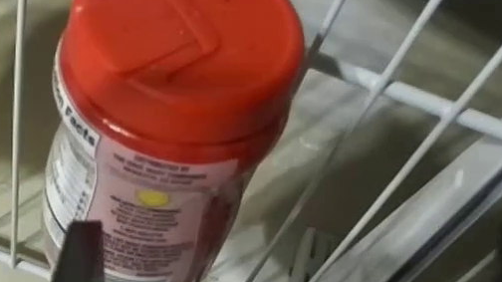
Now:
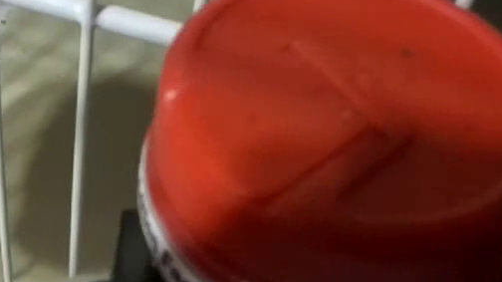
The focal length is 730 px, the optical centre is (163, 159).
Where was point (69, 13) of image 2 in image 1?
out of view
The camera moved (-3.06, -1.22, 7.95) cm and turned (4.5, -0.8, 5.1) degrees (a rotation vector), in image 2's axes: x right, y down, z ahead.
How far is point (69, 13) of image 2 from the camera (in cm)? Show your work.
In image 1: out of view, so can't triangulate
Estimated depth ≈ 17.0 cm
